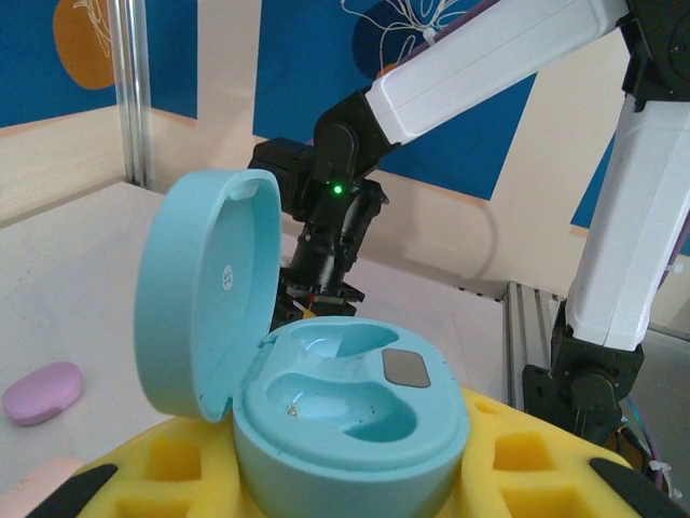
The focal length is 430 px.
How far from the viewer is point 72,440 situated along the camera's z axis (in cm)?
35.3

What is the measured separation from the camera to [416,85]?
33.0 cm

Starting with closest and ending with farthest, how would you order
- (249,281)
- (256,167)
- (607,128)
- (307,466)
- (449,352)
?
(307,466) → (249,281) → (256,167) → (449,352) → (607,128)

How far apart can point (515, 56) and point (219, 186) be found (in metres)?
0.299

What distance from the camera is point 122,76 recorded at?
73.6 centimetres

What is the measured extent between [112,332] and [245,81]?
457 mm

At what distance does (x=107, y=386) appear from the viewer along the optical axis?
40.4 centimetres

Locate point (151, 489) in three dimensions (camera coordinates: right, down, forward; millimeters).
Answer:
(-29, 34, 62)

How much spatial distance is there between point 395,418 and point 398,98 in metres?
0.307

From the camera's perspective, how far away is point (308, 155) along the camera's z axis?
1.318 feet

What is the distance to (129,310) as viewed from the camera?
0.498 meters

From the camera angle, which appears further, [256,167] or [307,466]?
[256,167]

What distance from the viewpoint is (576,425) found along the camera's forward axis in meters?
0.390

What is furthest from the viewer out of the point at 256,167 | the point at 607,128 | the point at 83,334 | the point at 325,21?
the point at 325,21

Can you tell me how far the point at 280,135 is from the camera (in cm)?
72.9

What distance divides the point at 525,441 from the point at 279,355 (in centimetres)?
4.8

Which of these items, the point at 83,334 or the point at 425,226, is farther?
the point at 425,226

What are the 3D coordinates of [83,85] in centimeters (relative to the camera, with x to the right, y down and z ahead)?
(-42.7, -27.8, 68.2)

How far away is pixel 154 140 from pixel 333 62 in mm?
393

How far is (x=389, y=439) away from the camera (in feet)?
0.244

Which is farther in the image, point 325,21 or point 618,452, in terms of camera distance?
point 325,21

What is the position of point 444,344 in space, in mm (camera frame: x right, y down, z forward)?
(128, 114, 548)
